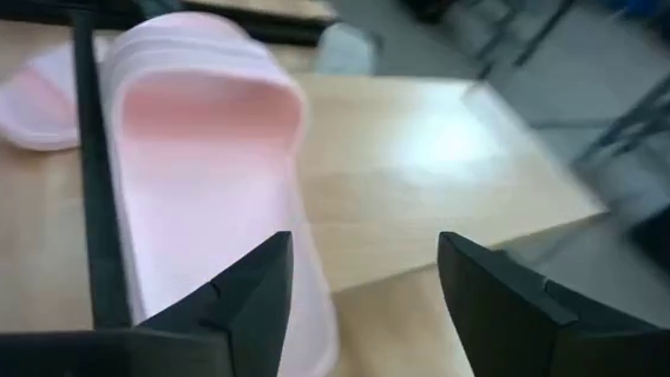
how far apart the spot at <454, 184> and the spot at <426, 113>
1. 8.9 centimetres
2. 13.1 centimetres
Answer: 1
What's the distance to the spot at <546, 105> from the camera position?
1. 311.1 centimetres
2. 1227.2 centimetres
3. 617.9 centimetres
Answer: 1
How far back from the spot at <454, 184> is the spot at <608, 189> along the optical axis?
1. 224.2 centimetres
2. 129.9 centimetres
Answer: 1
